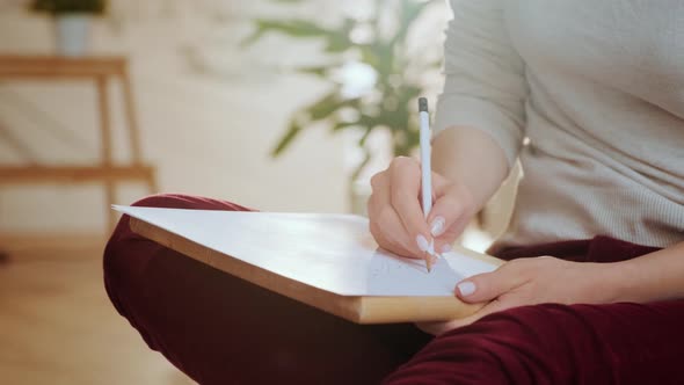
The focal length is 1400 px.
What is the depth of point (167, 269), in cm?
128.7
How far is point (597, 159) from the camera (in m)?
1.370
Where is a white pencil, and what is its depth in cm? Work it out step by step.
Pixel: (426, 167)
Endpoints: (423, 97), (430, 269)
Apparent span = √((430 - 423)² + (269 - 97)²) = 172 px
True span ≈ 14.9 cm
Distance from the camera = focal length · true span / apparent span = 1400 · 14.9 / 172 = 121.3 cm
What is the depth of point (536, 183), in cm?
143.1
